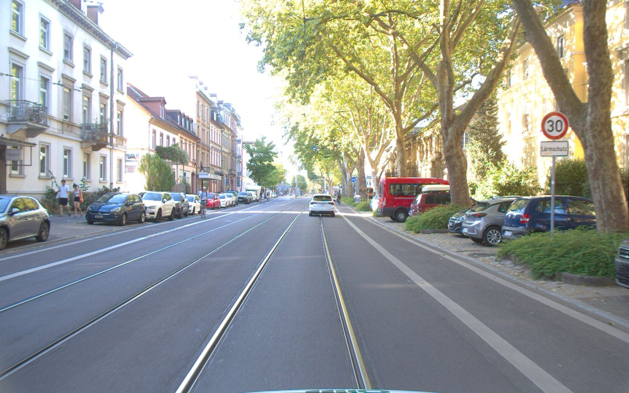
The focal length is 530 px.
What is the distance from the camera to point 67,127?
32886 mm

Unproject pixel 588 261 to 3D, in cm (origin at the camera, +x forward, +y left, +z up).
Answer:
(989, -503, -121)

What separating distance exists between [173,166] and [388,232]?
41.9m

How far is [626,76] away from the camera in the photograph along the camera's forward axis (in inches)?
1133

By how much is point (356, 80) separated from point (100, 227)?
73.3ft

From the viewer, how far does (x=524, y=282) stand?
33.7ft

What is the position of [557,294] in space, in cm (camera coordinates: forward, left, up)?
(897, -403, -164)

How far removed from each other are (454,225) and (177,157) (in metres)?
39.3

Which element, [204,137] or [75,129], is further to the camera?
[204,137]

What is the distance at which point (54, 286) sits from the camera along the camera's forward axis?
29.4 ft

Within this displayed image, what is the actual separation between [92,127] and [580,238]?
112ft

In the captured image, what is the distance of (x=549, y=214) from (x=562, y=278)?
450cm

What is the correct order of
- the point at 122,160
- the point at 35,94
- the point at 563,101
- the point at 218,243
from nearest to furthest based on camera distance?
1. the point at 563,101
2. the point at 218,243
3. the point at 35,94
4. the point at 122,160

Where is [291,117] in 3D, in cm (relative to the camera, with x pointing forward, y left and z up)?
(6536, 351, 897)

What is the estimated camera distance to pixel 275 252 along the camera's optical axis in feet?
44.2

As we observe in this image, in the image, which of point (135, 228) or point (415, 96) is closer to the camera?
point (135, 228)

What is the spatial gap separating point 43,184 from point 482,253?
1001 inches

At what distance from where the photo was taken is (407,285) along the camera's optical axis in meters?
8.92

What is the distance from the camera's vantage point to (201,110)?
75.6 m

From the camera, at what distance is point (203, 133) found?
7823 cm

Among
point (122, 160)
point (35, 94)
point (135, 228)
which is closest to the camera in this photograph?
point (135, 228)

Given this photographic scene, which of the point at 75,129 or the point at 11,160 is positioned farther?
the point at 75,129

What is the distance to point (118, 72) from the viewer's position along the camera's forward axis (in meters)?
41.4
